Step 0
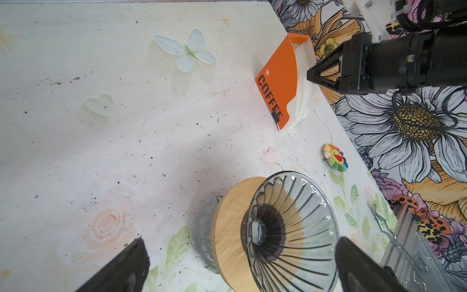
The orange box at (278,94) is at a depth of 0.39 m.
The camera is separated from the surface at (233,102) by 0.40 m.
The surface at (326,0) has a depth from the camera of 0.52 m.
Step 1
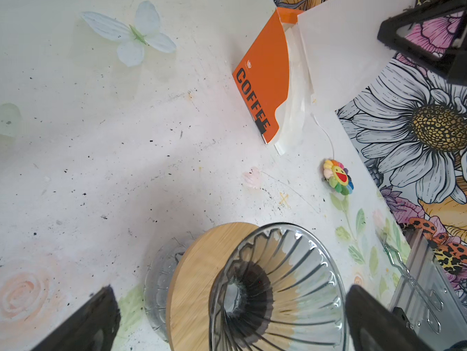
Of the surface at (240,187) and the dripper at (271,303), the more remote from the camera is the surface at (240,187).
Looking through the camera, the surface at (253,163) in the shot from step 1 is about 0.37 m away.
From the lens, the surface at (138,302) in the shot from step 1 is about 0.25 m away.
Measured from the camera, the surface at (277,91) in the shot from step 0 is 0.39 m away.
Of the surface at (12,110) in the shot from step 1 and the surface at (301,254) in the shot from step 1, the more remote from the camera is the surface at (12,110) in the shot from step 1.
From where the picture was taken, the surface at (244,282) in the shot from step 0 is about 0.20 m away.
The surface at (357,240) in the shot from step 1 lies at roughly 0.45 m from the camera.
